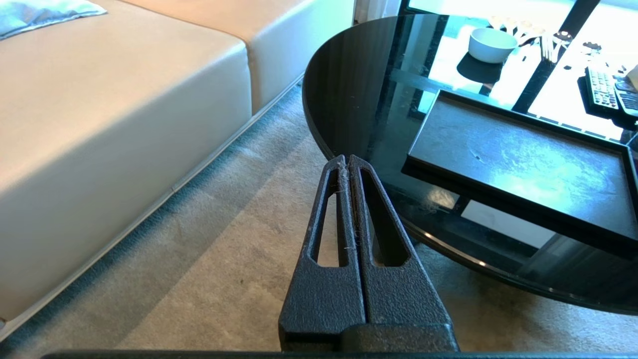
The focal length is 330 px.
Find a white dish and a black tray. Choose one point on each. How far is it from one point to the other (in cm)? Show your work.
White dish: pixel (492, 43), depth ≈ 88.4 cm
Black tray: pixel (546, 172), depth ≈ 55.1 cm
Offset across the image ≈ 37.9 cm
Depth offset = 88.4 − 55.1 = 33.3 cm
Straight-line distance = √(offset across the image² + depth offset²) = √(37.9² + 33.3²) = 50.5 cm
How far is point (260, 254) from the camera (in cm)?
92.8
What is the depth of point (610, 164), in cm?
57.7
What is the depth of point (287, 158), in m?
1.209
